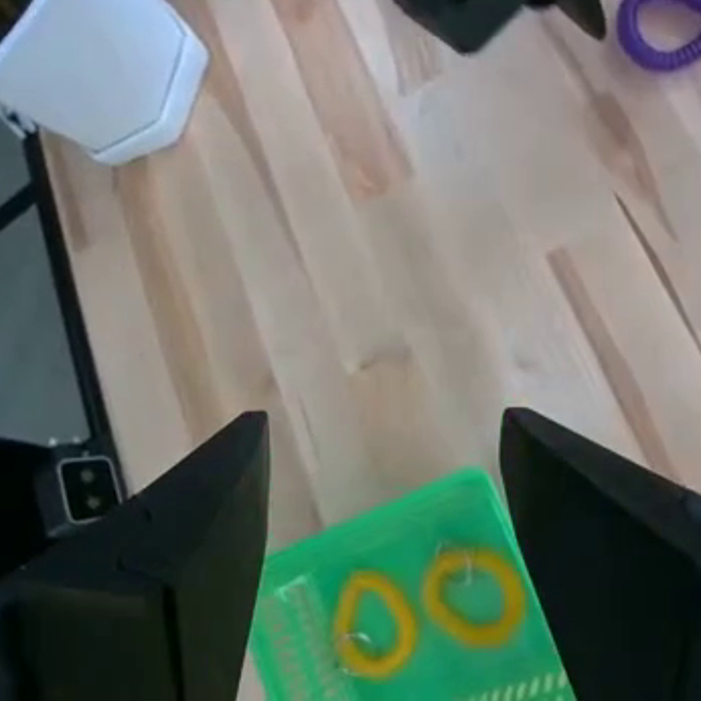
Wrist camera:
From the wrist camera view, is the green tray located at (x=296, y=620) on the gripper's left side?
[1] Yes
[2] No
[1] Yes
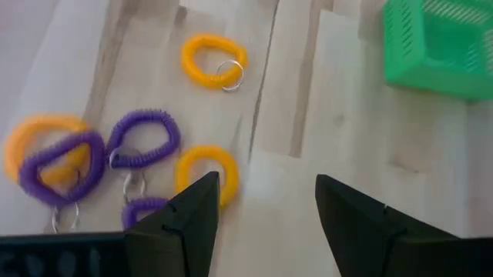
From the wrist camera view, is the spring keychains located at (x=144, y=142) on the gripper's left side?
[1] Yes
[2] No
[1] Yes
